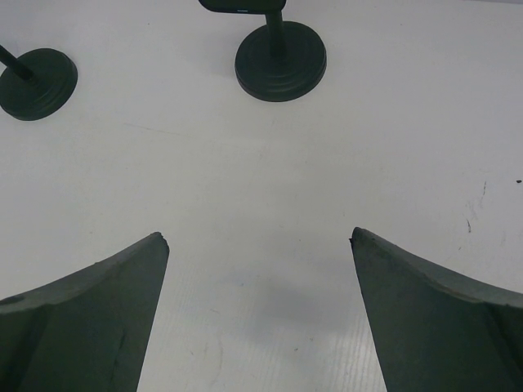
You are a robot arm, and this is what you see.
The stand @ <38, 81> lies ahead of the gripper tips, along the gripper axis, by 31 cm.
The side-to-side move that centers the gripper on the stand @ <38, 81> is 30 cm left.
